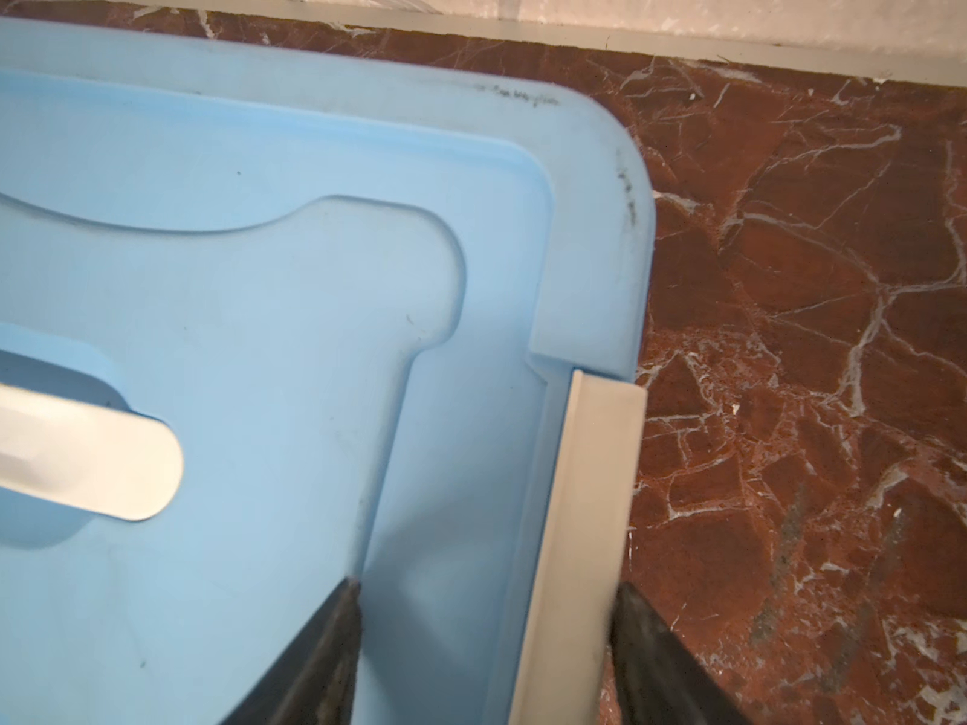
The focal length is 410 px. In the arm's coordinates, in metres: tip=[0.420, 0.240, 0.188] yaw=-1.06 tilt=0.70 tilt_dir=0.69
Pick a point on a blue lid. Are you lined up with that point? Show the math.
Blue lid: at (326, 255)
Going straight down, the gripper lands at: (473, 599)
Error right in the picture ≈ -0.043 m
Error up in the picture ≈ 0.083 m
Picture right, in the arm's axes = (cos(yaw), sin(yaw)) = (cos(-1.06), sin(-1.06)) = (0.489, -0.872)
Picture up, in the arm's axes = (-sin(yaw), cos(yaw)) = (0.872, 0.489)
Move = error right × picture right + error up × picture up = -0.043 × (0.489, -0.872) + 0.083 × (0.872, 0.489) = (0.051, 0.078) m
Goal = tip + move = (0.420, 0.240) + (0.051, 0.078) = (0.471, 0.318) m
Distance to move = √(0.051² + 0.078²) = 0.093 m
Lined up (within 0.02 m)? 0.093 ≥ 0.02, so no
